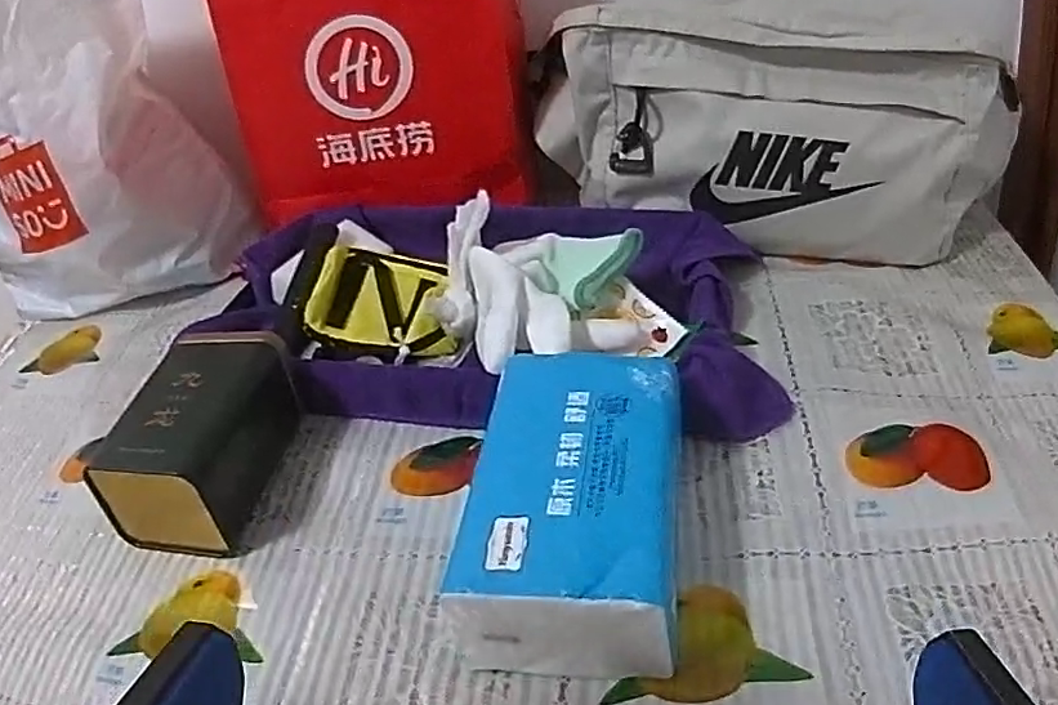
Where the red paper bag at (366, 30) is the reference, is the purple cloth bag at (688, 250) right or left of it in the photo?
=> right
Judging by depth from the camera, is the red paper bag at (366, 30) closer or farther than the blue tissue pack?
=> farther
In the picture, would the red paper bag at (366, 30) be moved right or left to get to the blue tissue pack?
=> right
